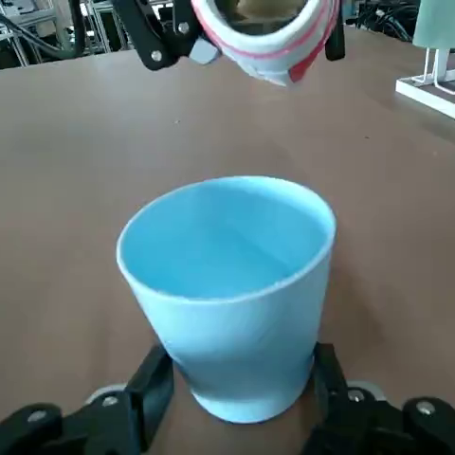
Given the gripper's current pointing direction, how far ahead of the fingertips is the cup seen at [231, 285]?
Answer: 2.5 centimetres.
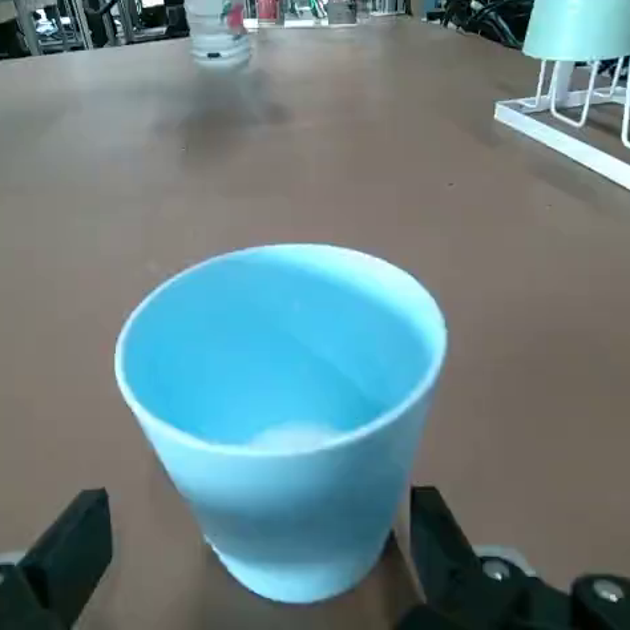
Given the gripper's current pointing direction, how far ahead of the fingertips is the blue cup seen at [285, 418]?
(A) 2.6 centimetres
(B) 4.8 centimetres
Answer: (A) 2.6 centimetres
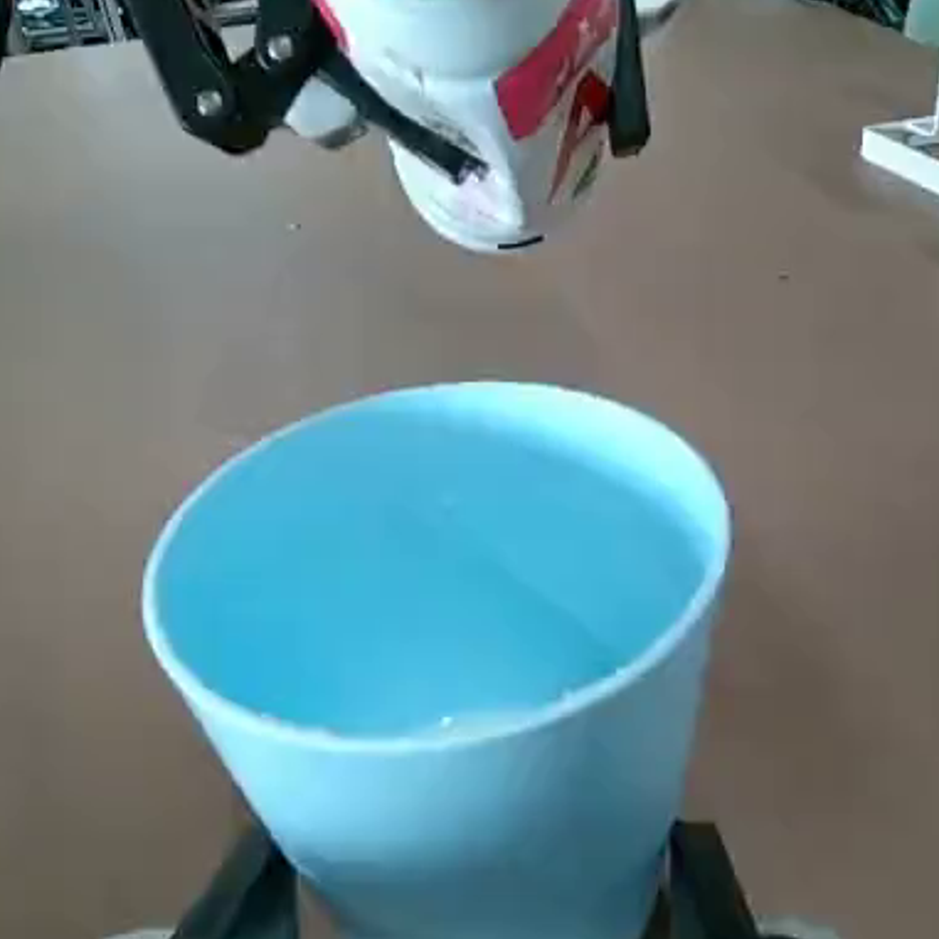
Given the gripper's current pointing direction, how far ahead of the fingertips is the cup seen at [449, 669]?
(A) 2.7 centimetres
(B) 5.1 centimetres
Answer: (A) 2.7 centimetres
